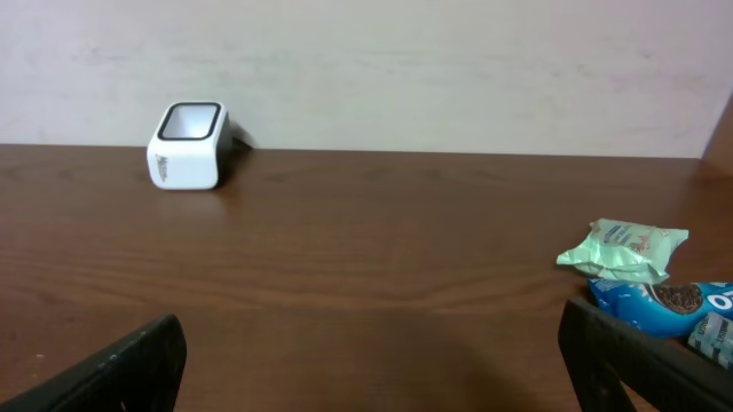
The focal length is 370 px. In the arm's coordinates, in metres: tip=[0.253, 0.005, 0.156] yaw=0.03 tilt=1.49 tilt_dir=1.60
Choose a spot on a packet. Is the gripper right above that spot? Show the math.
Packet: pixel (624, 251)
Where the gripper would land: below the image
Gap right in the image ≈ 0.235 m
Gap up in the image ≈ 0.205 m
Image right, in the arm's axes = (cos(yaw), sin(yaw)) = (cos(0.03), sin(0.03)) = (1.000, 0.030)
Image up, in the arm's axes = (-sin(yaw), cos(yaw)) = (-0.030, 1.000)
Move = gap right · image right + gap up · image up = 0.235 · (1.000, 0.030) + 0.205 · (-0.030, 1.000) = (0.229, 0.212) m
Goal = tip + move = (0.253, 0.005) + (0.229, 0.212) = (0.482, 0.217) m
Distance to move = √(0.229² + 0.212²) = 0.312 m
Lined up (within 0.02 m)? 0.312 ≥ 0.02, so no
